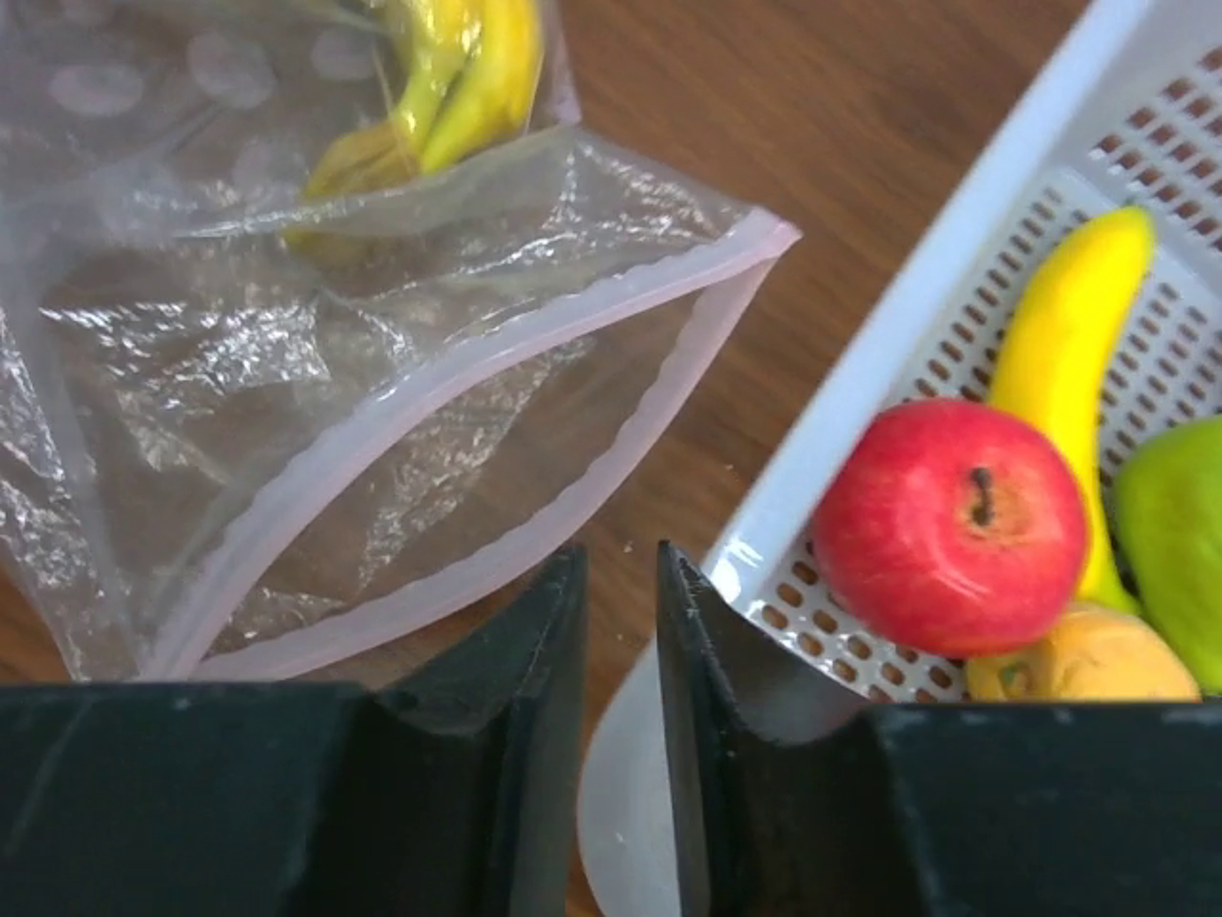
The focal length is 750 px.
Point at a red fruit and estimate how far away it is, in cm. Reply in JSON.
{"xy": [948, 530], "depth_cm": 20.5}
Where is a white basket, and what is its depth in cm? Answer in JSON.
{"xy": [1117, 123], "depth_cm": 27.7}
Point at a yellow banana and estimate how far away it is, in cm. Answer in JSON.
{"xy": [1075, 304], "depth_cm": 26.8}
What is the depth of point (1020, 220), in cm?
29.6
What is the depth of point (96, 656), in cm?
22.2
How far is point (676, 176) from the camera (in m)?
0.280
